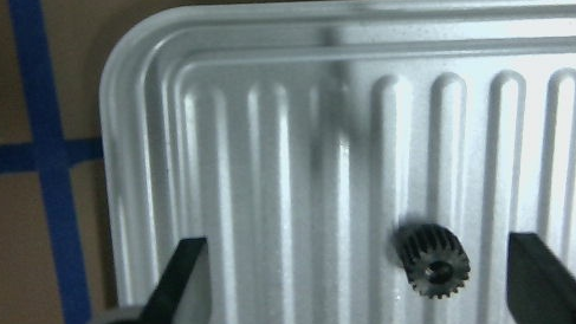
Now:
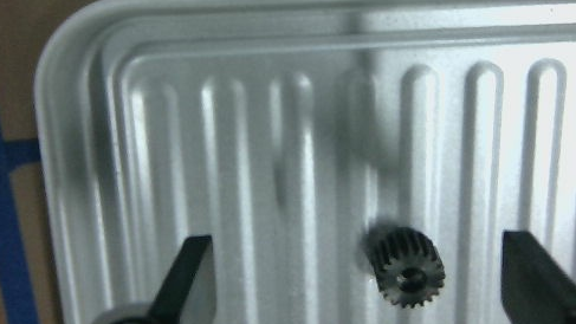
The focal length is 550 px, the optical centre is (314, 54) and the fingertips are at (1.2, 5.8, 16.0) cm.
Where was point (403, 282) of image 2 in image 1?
[431, 275]
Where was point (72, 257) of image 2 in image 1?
[128, 247]
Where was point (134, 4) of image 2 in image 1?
[191, 16]
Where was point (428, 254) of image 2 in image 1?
[455, 249]
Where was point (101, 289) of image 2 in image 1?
[150, 277]
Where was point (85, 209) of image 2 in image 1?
[139, 204]
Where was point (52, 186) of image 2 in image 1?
[112, 182]
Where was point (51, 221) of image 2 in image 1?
[110, 214]
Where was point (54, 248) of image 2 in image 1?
[112, 240]
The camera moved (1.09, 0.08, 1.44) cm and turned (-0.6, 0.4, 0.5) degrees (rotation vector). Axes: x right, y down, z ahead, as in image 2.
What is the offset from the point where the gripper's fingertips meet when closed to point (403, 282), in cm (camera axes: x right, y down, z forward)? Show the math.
In image 1: (431, 275)
Lens distortion: small
Without the rotation = (431, 275) rotated by (0.6, -0.4, -0.5) degrees = (428, 267)
Disparity in x = 428 - 403 = 25 px
Pixels from centre = 428 - 314 = 114 px
Depth = (focal length × move right - pixels from centre × move ahead) / disparity = (550 × 1.09 - 114 × 1.44) / 25 = (599.5 - 164.16) / 25 = 435.34 / 25 = 17.4 cm
Right of the camera = (x - centre x) × depth / focal length = (403 - 314) × 17.4 / 550 = 2.8 cm
Down from the camera = (y - centre y) × depth / focal length = (282 - 54) × 17.4 / 550 = 7.2 cm
From the fingertips = (right, down, depth) - fingertips = (2.8, 7.2, 17.4) - (1.2, 5.8, 16.0) = (1.6, 1.4, 1.4) cm
Between the fingers? maybe
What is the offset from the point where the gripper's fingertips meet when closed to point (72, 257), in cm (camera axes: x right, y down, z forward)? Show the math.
In image 1: (128, 247)
Lens distortion: small
Without the rotation = (128, 247) rotated by (0.6, -0.4, -0.5) degrees = (126, 243)
Disparity in x = 126 - 72 = 54 px
Pixels from centre = 126 - 314 = -188 px
Depth = (focal length × move right - pixels from centre × move ahead) / disparity = (550 × 1.09 - (-188) × 1.44) / 54 = (599.5 - (-270.72)) / 54 = 870.22 / 54 = 16.1 cm
Right of the camera = (x - centre x) × depth / focal length = (72 - 314) × 16.1 / 550 = -7.1 cm
Down from the camera = (y - centre y) × depth / focal length = (257 - 54) × 16.1 / 550 = 5.9 cm
From the fingertips = (right, down, depth) - fingertips = (-7.1, 5.9, 16.1) - (1.2, 5.8, 16.0) = (-8.3, 0.1, 0.1) cm
Between the fingers? no
